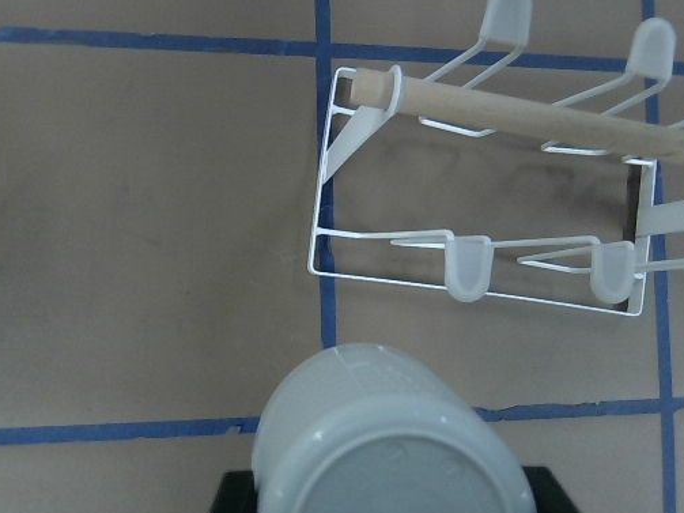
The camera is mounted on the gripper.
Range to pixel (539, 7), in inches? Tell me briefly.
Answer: Pixel (539, 7) lies at roughly 17 inches from the camera.
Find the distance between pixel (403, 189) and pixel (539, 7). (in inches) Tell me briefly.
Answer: The Euclidean distance from pixel (403, 189) to pixel (539, 7) measures 6 inches.
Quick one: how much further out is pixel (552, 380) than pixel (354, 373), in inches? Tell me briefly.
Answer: Relative to pixel (354, 373), pixel (552, 380) is further back by 10 inches.
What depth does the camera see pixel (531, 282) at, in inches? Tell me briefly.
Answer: Pixel (531, 282) appears at a camera distance of 17 inches.
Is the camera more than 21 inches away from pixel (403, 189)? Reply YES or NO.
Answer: NO
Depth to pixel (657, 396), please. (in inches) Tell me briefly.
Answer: The camera is separated from pixel (657, 396) by 17 inches.
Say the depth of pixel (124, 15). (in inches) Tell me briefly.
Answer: The distance from the camera to pixel (124, 15) is 15 inches.
